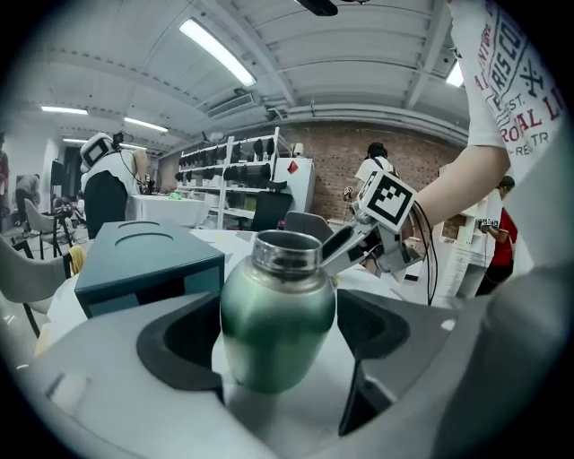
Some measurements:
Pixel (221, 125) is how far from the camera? roughly 275.8 cm
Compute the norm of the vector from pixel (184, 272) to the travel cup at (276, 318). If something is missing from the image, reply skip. roughly 10.6 cm
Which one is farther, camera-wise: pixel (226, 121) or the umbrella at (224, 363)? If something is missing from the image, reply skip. skip
